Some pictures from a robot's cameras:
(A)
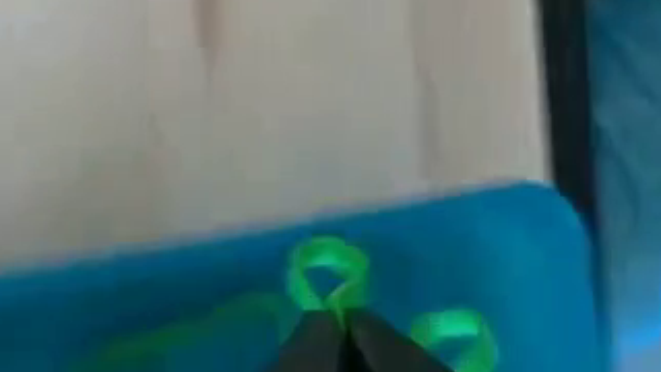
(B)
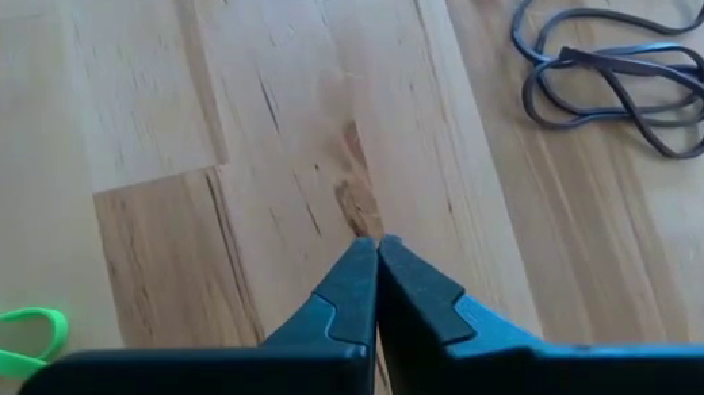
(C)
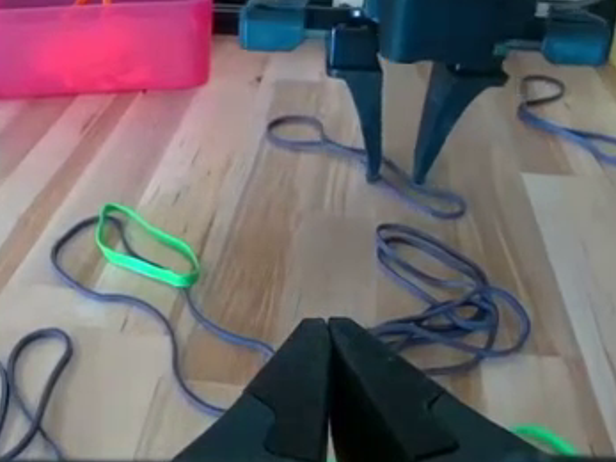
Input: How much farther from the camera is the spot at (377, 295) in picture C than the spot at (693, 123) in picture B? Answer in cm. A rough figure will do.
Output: 11 cm.
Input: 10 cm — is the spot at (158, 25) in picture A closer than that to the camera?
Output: No.
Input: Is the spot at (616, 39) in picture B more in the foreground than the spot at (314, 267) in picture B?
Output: No.
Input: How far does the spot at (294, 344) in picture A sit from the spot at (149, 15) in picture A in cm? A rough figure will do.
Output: 14 cm.
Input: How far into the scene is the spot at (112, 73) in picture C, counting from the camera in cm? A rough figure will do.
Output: 42 cm.
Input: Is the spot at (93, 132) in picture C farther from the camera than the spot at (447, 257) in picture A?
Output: Yes.
